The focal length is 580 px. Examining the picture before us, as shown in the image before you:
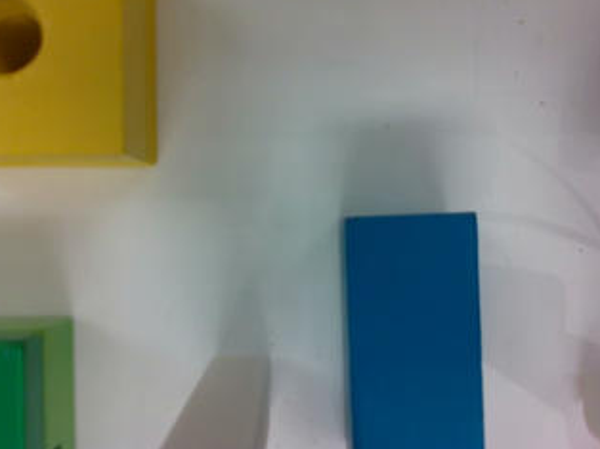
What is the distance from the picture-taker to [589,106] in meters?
0.154

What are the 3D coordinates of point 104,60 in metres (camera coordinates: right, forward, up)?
(-0.041, 0.122, 0.034)

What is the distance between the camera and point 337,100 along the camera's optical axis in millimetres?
152

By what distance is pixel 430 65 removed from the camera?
15.3 centimetres

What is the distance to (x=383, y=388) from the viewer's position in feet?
0.409

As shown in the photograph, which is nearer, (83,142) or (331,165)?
(83,142)

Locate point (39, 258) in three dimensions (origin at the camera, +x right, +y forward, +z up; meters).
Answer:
(-0.067, 0.151, -0.009)

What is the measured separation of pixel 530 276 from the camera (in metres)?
0.155

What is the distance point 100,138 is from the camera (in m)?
0.122

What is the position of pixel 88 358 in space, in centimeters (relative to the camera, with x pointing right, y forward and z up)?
(-5.4, 15.2, -3.5)

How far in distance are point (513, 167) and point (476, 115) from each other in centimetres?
1.6

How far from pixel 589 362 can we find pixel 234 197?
103mm

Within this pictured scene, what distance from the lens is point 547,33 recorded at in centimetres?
15.3

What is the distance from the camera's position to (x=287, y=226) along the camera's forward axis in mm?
153

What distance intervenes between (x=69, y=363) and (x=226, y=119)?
7.3 centimetres

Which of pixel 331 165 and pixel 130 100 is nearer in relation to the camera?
pixel 130 100

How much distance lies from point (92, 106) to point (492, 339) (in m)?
0.113

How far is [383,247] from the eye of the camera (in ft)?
0.408

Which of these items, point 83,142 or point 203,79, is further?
point 203,79

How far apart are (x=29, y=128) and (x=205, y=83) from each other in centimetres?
4.6
